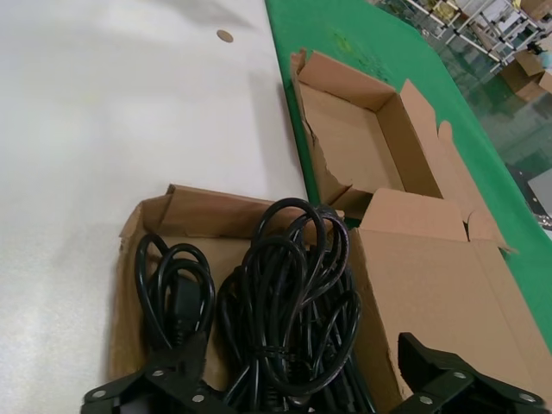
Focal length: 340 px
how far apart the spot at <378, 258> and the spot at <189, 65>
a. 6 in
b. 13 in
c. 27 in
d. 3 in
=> b
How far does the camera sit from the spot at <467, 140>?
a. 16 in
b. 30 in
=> b
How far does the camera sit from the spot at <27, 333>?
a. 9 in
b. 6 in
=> a
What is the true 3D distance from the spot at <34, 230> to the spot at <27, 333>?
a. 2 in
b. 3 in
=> b
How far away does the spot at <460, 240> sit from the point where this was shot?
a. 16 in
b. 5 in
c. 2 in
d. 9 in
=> a
